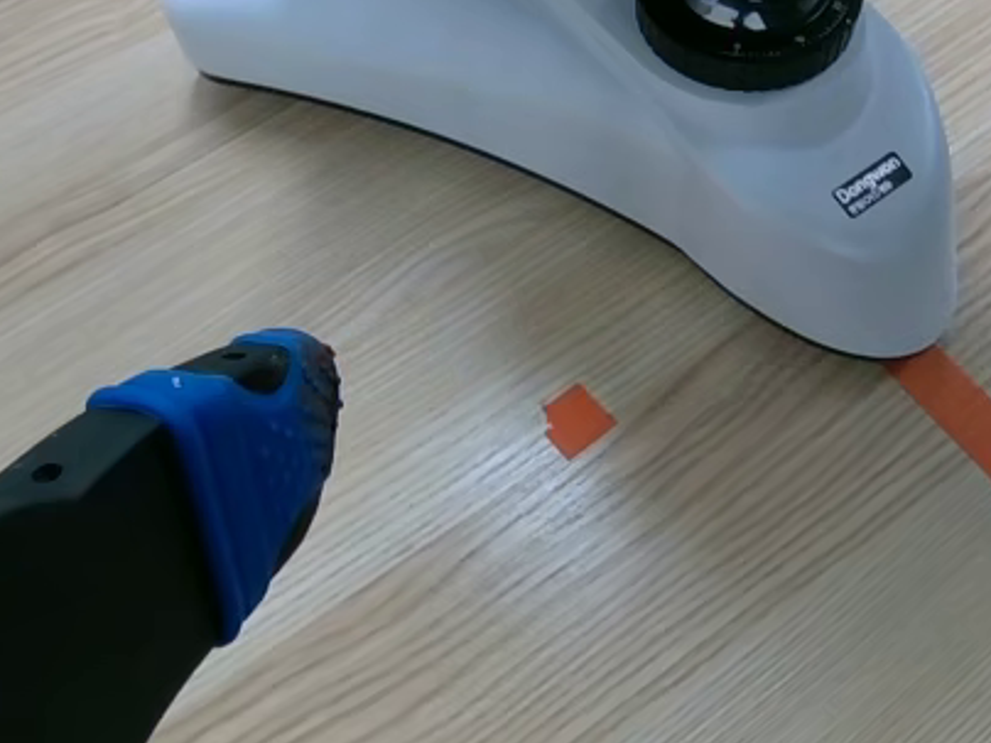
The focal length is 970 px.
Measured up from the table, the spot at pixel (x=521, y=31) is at 63 mm.
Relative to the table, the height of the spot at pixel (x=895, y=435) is 0 mm.
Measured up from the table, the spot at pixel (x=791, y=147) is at 64 mm.
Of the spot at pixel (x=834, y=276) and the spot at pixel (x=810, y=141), the spot at pixel (x=834, y=276) is lower.
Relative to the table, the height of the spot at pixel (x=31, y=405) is 0 mm.
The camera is 282 mm above the table.
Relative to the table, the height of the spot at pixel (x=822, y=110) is 68 mm.
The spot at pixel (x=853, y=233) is 53 mm above the table.
